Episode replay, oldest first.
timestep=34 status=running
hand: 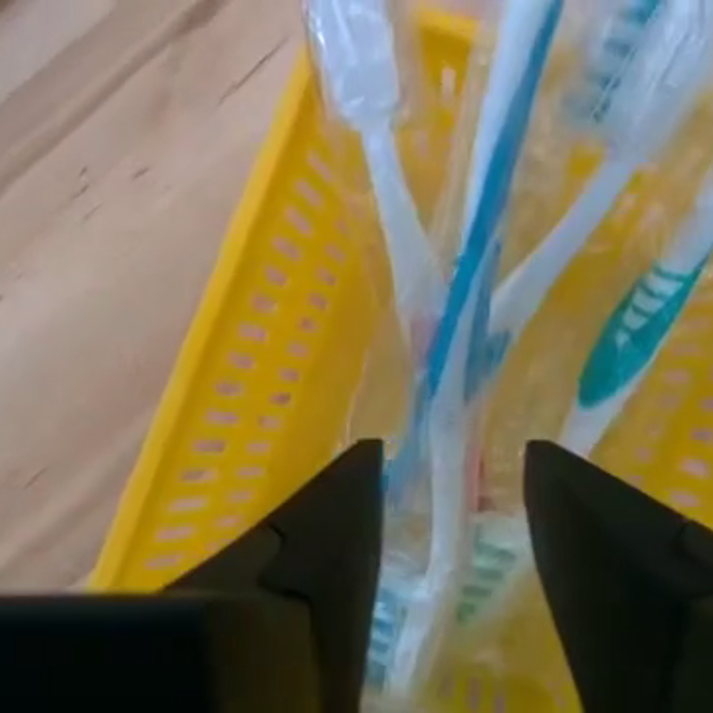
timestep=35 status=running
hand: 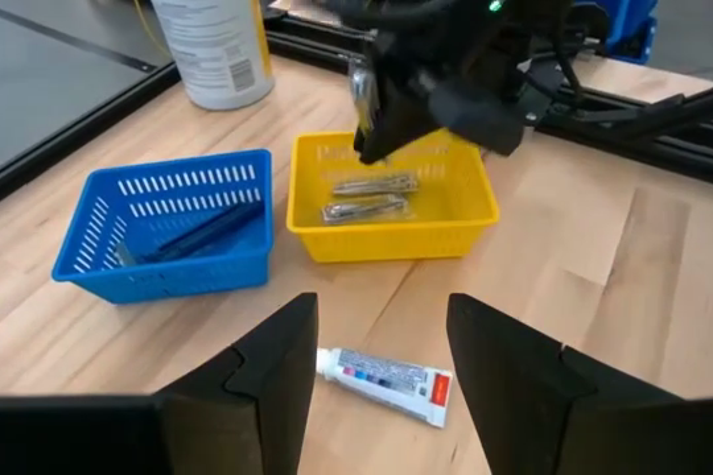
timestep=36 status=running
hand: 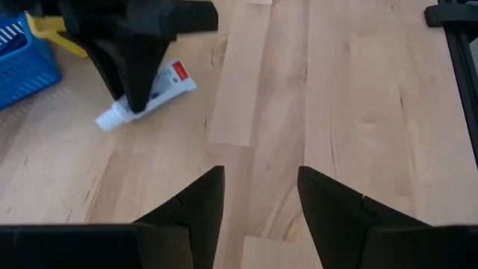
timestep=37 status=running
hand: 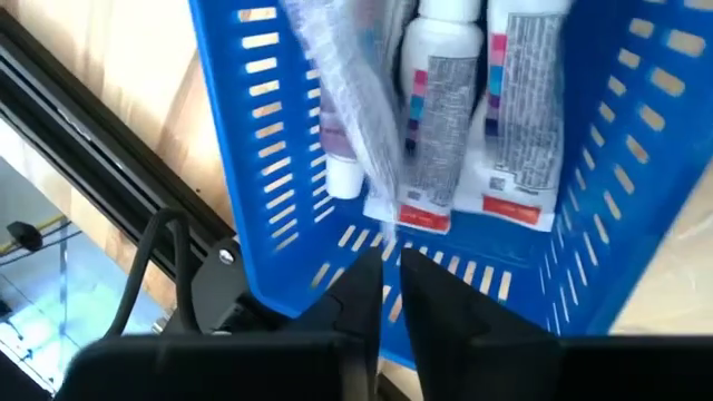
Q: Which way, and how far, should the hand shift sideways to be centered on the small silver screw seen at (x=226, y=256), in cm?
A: 8.9cm left
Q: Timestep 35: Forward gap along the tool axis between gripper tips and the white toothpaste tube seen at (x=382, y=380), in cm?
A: ~13.1cm
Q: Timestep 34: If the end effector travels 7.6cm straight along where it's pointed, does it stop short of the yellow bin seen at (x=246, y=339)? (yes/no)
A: No
